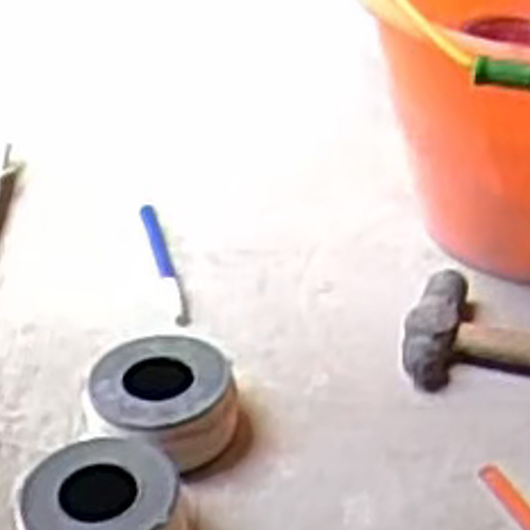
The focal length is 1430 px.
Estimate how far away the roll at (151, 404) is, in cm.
85.7
